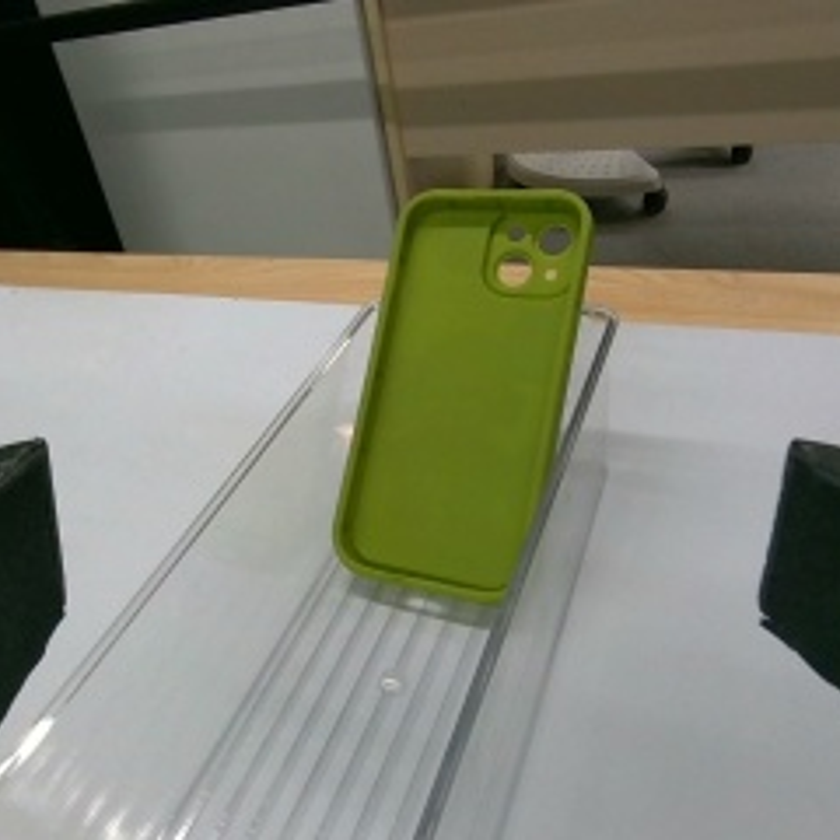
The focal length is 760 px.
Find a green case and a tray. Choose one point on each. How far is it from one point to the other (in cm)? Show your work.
Green case: at (484, 288), depth ≈ 29.3 cm
Tray: at (299, 701), depth ≈ 25.5 cm
Gap across the image ≈ 16.1 cm
Depth gap = 29.3 - 25.5 = 3.8 cm
Straight-line distance = sqrt(gap across the image^2 + depth gap^2) = sqrt(16.1^2 + 3.8^2) = 16.5 cm
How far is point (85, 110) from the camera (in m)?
1.767
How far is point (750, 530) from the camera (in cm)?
27.5
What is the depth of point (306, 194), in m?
1.663
